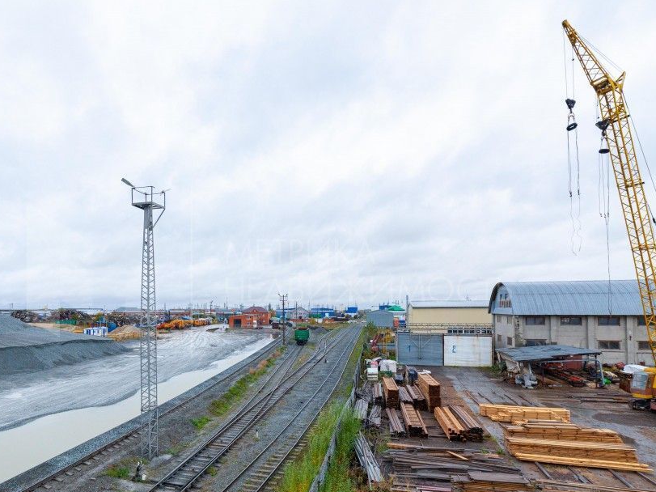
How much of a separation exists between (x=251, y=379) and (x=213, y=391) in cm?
691

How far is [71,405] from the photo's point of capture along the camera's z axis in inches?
984

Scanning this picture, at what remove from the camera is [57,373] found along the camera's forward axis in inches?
1430

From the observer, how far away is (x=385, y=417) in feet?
74.2

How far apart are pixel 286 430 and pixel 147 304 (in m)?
10.8

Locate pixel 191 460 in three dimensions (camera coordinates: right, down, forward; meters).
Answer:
(-5.60, 8.74, 16.62)

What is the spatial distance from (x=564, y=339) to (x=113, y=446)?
38.2 m

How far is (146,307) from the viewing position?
14.9 metres

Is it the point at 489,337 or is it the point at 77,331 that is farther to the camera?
the point at 77,331

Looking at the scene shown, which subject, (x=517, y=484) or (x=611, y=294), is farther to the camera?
(x=611, y=294)

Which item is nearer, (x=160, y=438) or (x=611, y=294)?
(x=160, y=438)

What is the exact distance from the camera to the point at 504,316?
44366mm

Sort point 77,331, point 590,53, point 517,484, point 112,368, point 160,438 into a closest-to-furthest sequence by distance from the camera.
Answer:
point 517,484, point 160,438, point 590,53, point 112,368, point 77,331

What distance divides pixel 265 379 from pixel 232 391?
584cm

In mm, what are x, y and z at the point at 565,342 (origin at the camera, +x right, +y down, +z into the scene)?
(20536, 8648, 41090)

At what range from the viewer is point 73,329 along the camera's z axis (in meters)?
69.7

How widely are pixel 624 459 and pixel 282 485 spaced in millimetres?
12686

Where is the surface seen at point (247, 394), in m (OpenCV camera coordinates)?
(-5.86, 10.65, 29.84)

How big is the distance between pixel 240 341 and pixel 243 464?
5186 centimetres

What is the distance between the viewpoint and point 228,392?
29.0m

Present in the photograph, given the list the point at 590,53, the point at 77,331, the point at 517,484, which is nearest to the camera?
the point at 517,484

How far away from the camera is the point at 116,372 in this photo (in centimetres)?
3720

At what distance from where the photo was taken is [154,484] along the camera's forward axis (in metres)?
14.3
